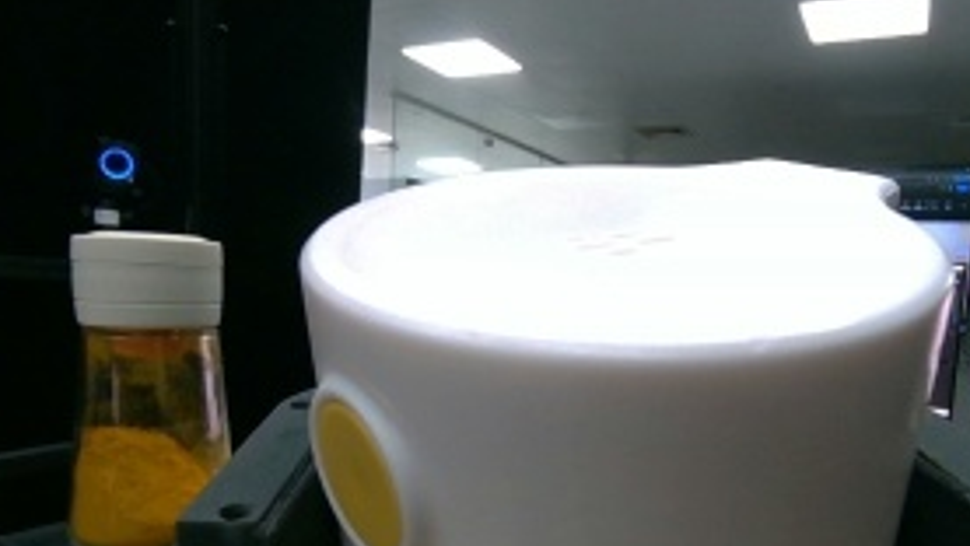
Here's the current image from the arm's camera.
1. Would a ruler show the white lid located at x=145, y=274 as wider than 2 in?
no
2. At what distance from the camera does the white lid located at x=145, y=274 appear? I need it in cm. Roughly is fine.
26 cm
